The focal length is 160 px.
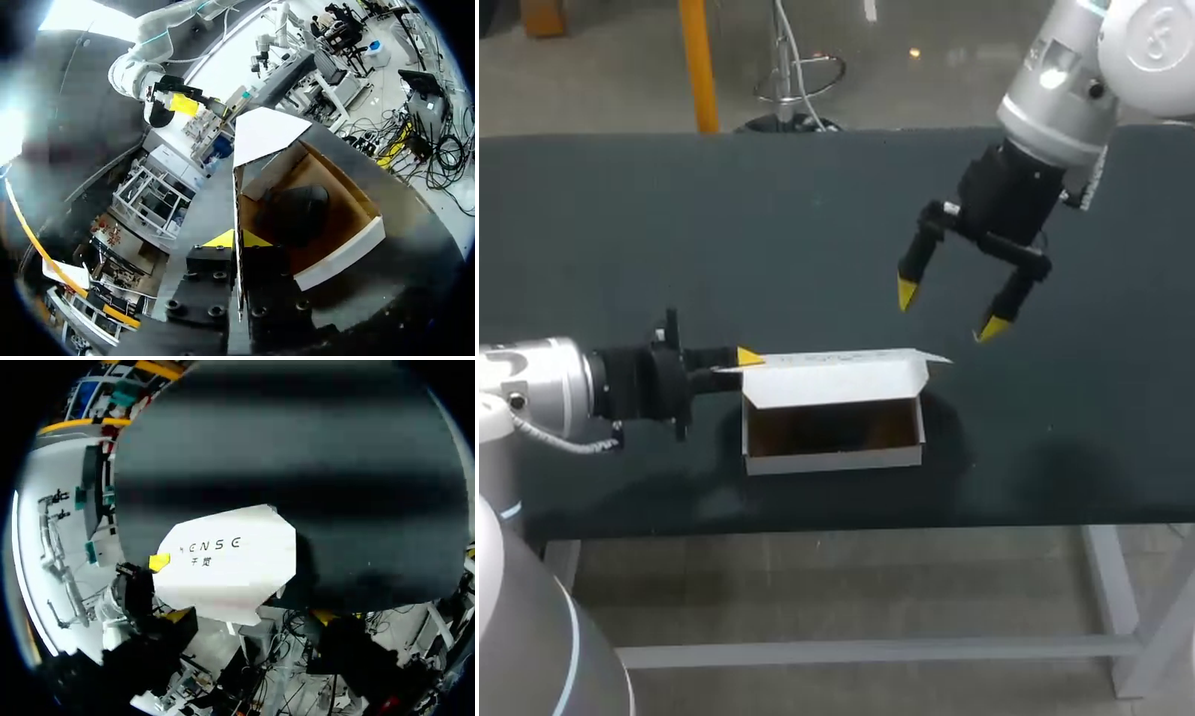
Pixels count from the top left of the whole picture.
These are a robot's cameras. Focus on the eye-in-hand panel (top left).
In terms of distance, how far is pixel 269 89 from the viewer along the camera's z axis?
4.224 feet

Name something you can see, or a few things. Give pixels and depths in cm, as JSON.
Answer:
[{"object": "dark phone stand", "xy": [294, 212], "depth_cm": 16.8}]

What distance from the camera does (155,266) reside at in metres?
2.94

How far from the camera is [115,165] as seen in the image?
346.9cm

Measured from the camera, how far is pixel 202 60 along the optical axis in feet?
12.15

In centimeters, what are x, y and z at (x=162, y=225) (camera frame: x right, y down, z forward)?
(-157.8, 105.1, 283.9)

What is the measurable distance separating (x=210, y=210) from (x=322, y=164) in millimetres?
368

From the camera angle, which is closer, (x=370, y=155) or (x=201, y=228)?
(x=201, y=228)

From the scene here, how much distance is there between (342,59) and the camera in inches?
78.08

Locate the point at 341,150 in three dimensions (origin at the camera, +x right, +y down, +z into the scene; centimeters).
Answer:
(14.3, -3.4, 18.4)

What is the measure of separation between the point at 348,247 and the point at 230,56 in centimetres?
519.6

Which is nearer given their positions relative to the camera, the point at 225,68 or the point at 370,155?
the point at 370,155

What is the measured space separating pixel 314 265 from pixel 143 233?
12.054 feet

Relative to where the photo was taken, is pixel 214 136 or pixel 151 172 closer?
pixel 151 172

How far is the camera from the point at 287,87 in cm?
110.2

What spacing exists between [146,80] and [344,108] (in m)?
1.78

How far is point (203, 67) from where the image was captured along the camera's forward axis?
397.2 centimetres

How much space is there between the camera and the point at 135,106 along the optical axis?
134.54 inches
